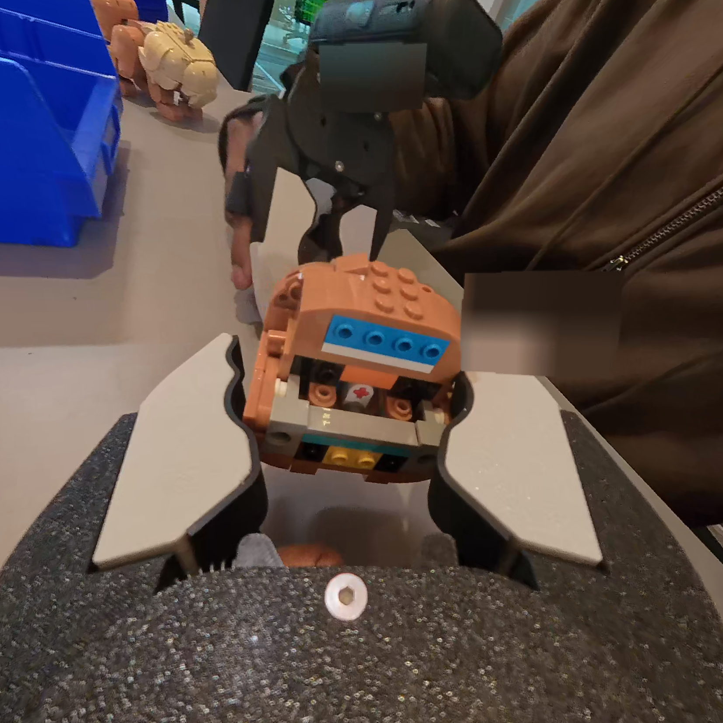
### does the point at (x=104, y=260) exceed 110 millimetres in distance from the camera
Yes

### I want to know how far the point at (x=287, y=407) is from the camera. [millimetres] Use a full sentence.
Seen from the camera, the point at (x=287, y=407) lies at a depth of 93 millimetres.

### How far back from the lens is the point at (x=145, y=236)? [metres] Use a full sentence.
Relative to the camera, the point at (x=145, y=236) sits at a depth of 0.255 metres.

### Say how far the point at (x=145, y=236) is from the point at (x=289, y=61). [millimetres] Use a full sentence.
The point at (x=145, y=236) and the point at (x=289, y=61) are 4630 millimetres apart.

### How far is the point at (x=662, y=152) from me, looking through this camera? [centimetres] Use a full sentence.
The depth of the point at (x=662, y=152) is 24.1 centimetres.

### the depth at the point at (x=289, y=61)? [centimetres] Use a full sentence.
The distance from the camera to the point at (x=289, y=61) is 365.8 centimetres.

